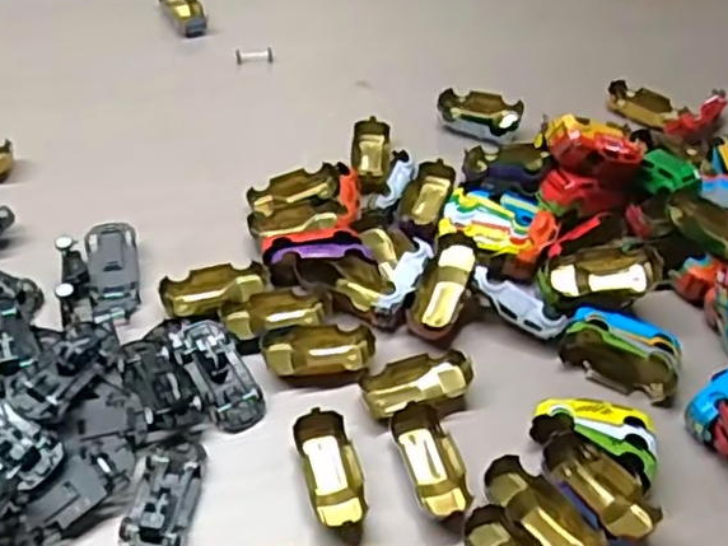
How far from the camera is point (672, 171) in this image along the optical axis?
1.717 feet

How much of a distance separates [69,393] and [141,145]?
245 millimetres

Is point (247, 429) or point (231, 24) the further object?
point (231, 24)

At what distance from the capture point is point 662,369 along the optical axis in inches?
18.14

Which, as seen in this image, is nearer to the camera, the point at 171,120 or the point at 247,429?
the point at 247,429

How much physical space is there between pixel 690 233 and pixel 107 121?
432 millimetres

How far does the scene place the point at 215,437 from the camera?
42.8cm

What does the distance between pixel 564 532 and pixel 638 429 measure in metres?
0.066

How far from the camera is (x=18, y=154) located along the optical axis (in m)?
0.574

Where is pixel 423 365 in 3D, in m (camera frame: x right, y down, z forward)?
(0.034, 0.053, 0.458)

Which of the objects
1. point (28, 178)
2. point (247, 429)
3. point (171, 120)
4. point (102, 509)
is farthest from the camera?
point (171, 120)

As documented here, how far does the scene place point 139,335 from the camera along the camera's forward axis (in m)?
0.466

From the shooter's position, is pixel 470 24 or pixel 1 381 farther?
pixel 470 24

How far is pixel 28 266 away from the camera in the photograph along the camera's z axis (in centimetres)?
49.5

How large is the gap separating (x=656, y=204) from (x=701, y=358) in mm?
107

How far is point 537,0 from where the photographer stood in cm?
77.5

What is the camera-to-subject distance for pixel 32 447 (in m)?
0.385

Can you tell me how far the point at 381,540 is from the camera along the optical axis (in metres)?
0.396

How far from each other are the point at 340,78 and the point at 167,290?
0.897 feet

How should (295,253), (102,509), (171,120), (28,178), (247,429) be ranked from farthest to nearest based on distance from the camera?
(171,120) > (28,178) > (295,253) > (247,429) > (102,509)

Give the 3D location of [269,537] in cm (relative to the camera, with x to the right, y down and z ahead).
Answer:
(-4.7, 13.1, 39.3)

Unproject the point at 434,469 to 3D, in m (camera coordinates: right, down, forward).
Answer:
(0.038, 0.106, 0.430)

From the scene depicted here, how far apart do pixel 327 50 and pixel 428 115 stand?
0.140m
